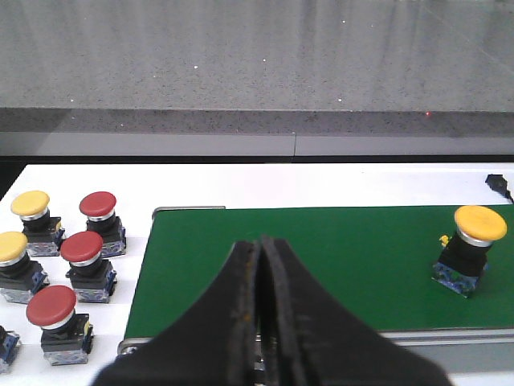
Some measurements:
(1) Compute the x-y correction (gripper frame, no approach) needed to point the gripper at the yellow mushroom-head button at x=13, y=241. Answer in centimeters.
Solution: left 23.2, then down 12.2
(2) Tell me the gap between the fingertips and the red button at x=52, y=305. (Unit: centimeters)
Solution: 28.3
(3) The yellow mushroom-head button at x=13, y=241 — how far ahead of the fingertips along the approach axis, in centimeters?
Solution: 24.6
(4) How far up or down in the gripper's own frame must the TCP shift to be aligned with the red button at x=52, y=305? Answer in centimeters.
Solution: down 14.4
